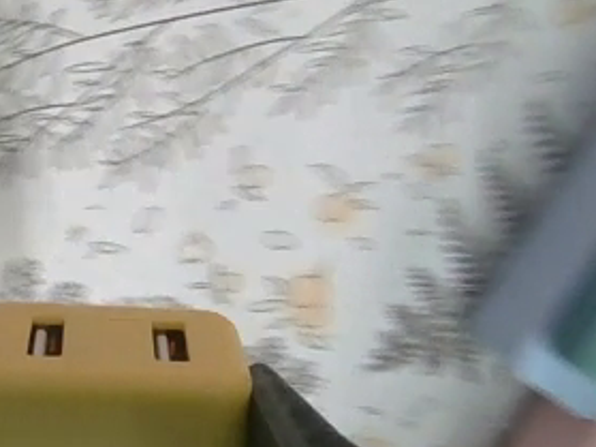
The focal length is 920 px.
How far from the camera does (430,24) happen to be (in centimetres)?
25.3

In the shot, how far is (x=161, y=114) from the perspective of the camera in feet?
0.729

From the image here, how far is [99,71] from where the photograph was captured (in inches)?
8.33

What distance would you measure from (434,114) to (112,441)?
163mm

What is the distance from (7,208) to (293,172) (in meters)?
0.076

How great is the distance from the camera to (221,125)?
23.1cm

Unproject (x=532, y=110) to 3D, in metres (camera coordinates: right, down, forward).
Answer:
(0.064, -0.032, 0.279)

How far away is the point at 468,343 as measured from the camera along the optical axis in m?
0.291

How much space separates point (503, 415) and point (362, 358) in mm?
62

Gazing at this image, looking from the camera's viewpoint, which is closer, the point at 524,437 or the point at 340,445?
the point at 340,445

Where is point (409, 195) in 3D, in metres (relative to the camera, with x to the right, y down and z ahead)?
(0.029, -0.007, 0.265)

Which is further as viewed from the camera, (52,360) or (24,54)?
(24,54)

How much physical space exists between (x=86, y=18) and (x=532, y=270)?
0.478 ft

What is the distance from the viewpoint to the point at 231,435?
12.6 cm

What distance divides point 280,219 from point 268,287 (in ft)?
0.063

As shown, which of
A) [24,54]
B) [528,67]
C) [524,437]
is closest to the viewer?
[24,54]

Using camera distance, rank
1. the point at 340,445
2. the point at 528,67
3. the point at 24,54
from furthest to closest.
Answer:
the point at 528,67, the point at 24,54, the point at 340,445

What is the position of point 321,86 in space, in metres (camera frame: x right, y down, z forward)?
(0.005, -0.035, 0.242)

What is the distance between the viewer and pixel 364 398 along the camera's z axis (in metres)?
0.278

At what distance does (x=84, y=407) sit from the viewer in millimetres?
121

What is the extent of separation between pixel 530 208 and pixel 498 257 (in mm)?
17

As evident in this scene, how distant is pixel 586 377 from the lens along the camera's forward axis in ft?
0.910
